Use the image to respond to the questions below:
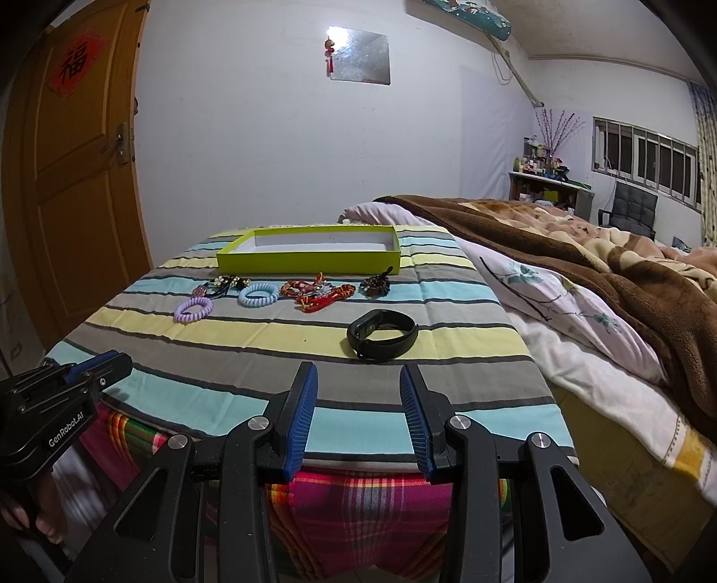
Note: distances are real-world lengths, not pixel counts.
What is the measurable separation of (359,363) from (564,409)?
1.305 ft

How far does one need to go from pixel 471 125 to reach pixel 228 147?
1.729 meters

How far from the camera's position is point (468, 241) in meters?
0.665

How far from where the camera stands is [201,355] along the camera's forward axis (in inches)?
9.06

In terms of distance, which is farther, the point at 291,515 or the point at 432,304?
the point at 432,304

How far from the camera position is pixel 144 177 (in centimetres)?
102.2

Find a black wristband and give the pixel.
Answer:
[382, 334]

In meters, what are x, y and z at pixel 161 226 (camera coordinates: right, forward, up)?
(-1.059, 1.182, 0.403)

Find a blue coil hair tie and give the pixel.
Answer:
(258, 295)

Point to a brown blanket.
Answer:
(604, 278)

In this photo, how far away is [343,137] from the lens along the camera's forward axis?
4.565 feet

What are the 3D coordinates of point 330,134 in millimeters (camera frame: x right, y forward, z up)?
(-145, 1355, 941)

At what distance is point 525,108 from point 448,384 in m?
2.974

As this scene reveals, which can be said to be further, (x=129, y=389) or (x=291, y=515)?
(x=129, y=389)

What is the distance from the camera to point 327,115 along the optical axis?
129.2 centimetres

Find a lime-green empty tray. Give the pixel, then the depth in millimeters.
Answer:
(308, 258), 377 millimeters

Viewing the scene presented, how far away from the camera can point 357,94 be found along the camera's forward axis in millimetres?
1291

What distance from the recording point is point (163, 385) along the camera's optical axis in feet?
0.618

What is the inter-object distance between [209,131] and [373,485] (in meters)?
1.569

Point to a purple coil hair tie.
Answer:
[193, 309]

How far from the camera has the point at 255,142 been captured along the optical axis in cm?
121.6

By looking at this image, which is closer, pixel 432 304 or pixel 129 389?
pixel 129 389

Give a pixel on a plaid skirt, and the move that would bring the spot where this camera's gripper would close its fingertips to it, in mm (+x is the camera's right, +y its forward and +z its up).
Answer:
(358,507), offset (0, -9, -77)
